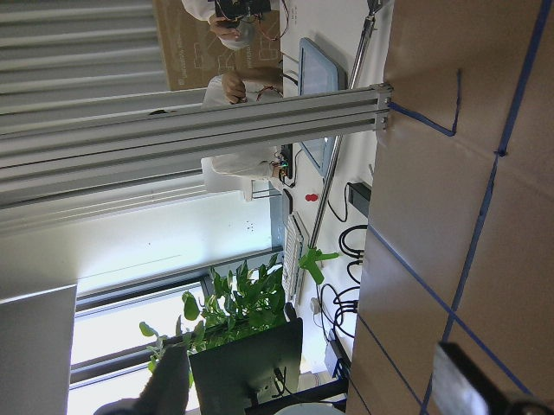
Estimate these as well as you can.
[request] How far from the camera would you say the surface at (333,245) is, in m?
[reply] Somewhere near 1.139m.
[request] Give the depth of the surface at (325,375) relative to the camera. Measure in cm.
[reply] 141.0cm, roughly.
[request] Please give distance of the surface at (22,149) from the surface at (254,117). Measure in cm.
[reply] They're about 28.2cm apart.
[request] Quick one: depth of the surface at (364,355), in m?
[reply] Maybe 0.901m.
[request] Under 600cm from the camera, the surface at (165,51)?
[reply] yes
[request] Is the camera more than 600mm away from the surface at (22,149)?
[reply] no
